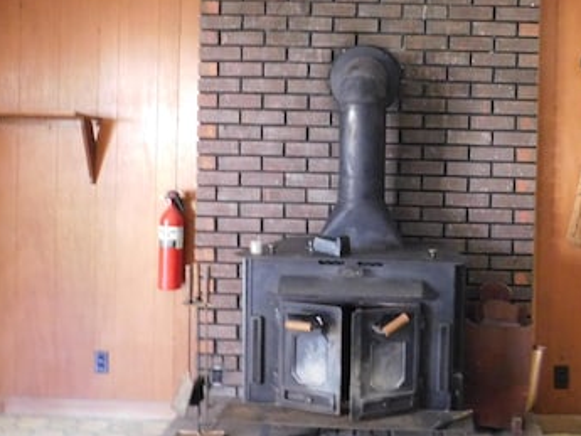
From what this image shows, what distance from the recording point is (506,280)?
277 cm

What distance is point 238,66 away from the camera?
2867 mm

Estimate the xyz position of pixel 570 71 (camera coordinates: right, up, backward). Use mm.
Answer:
(1212, 635, -2739)

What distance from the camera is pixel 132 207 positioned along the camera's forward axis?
124 inches

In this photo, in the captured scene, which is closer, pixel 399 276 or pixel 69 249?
pixel 399 276

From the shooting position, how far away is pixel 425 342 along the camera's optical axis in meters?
2.41

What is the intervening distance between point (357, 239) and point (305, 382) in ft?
1.81

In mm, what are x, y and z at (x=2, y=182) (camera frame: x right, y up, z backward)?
(-1277, 168, -3221)

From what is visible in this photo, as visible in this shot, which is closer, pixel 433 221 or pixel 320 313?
pixel 320 313

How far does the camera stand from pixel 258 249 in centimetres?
253

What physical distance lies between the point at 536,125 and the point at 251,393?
1.57 m

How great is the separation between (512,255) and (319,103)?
105 cm

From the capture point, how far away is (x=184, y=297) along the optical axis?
10.2ft

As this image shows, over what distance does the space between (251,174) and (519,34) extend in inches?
50.5

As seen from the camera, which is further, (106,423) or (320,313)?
(106,423)

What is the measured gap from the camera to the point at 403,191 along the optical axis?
2.82m

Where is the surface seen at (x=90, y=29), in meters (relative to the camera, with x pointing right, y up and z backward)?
(-0.88, 0.85, -3.09)

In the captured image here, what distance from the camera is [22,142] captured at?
126 inches

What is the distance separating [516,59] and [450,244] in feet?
2.74

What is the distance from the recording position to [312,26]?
2.81 meters

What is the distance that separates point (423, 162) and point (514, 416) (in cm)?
107
